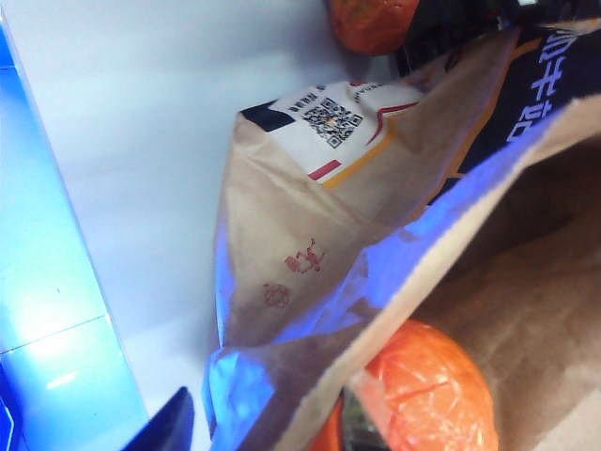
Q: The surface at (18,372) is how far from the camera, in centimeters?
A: Roughly 84.5 centimeters from the viewpoint.
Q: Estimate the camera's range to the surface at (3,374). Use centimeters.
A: Close to 82.8 centimeters.
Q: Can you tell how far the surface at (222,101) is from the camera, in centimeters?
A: Roughly 32.0 centimeters from the viewpoint.
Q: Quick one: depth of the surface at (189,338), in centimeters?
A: It's 30.3 centimeters away.
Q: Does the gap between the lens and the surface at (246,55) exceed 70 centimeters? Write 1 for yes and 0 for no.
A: 0
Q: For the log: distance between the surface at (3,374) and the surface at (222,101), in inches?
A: Roughly 32.5 inches.
